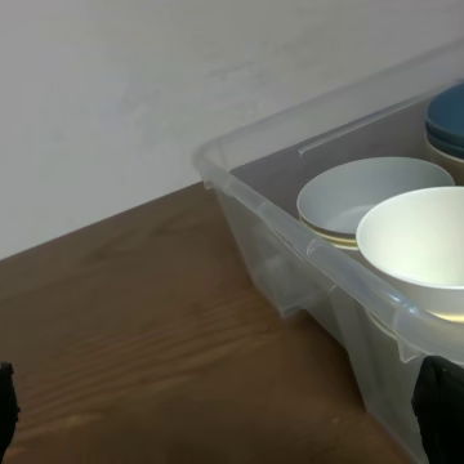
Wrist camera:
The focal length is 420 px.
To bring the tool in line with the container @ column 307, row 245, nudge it right.
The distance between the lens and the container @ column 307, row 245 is 0.20 m.
